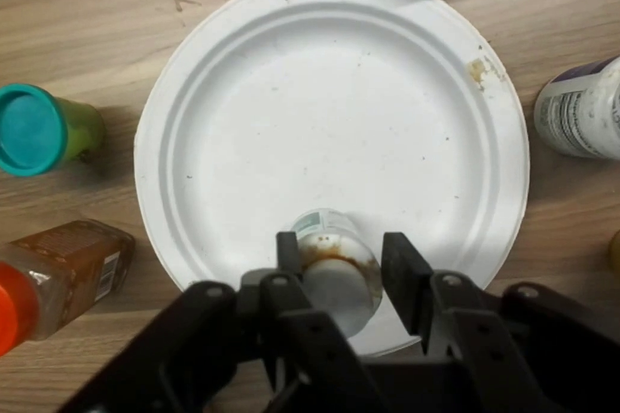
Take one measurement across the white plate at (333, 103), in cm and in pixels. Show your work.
True size ≈ 21.5 cm
Edges: (135, 136), (526, 133)
Size in pixels = √((526 - 135)² + (136 - 133)²) = 391 px
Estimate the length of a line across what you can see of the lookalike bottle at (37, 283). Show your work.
True size ≈ 5.3 cm
Edges: (19, 239), (56, 330)
Size in pixels = √((56 - 19)² + (330 - 239)²) = 98 px
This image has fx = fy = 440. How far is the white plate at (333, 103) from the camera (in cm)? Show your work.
Depth = focal length × true size / size in pixels = 440 × 21.5 / 391 = 24.2 cm
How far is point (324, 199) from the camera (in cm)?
26.5
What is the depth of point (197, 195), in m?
0.281
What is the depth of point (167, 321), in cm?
10.6
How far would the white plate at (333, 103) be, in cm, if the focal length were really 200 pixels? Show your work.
Depth = focal length × true size / size in pixels = 200 × 21.5 / 391 = 11.0 cm
